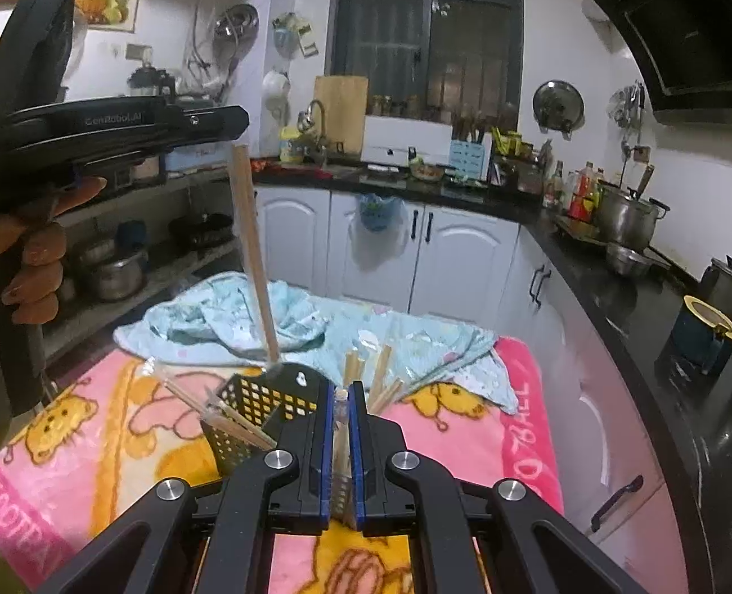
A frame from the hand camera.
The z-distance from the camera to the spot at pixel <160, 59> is 43 inches.
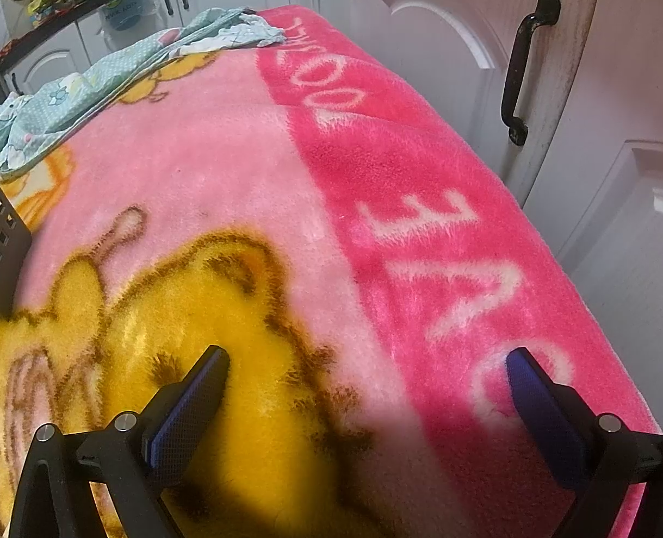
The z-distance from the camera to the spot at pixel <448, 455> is 3 inches.
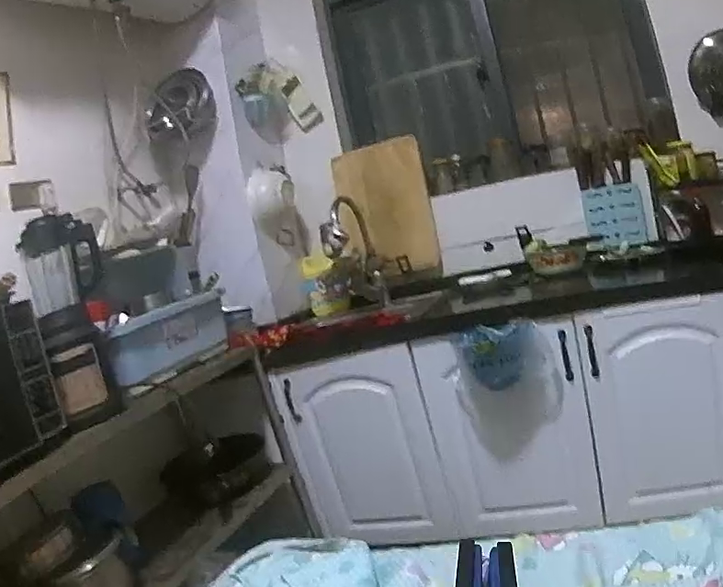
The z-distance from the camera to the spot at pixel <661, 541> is 19 inches.
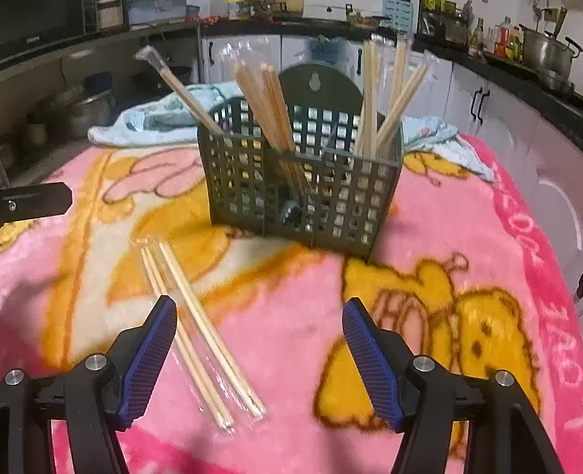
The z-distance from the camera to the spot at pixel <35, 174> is 26 inches.
